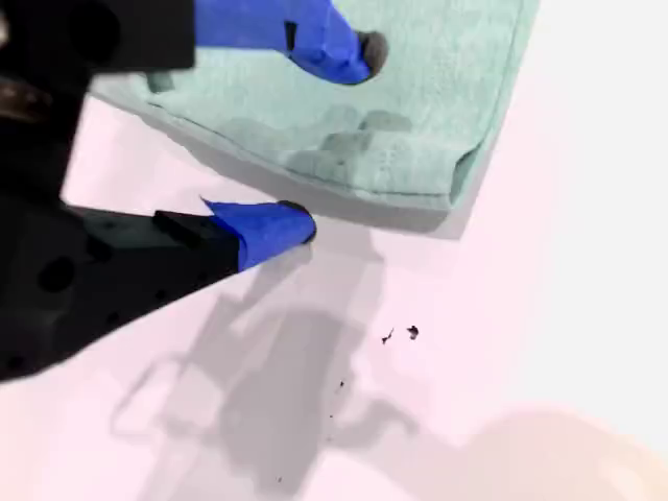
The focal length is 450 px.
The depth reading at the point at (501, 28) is 132 mm.
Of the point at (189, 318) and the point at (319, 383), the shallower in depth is the point at (319, 383).
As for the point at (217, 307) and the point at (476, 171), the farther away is the point at (217, 307).
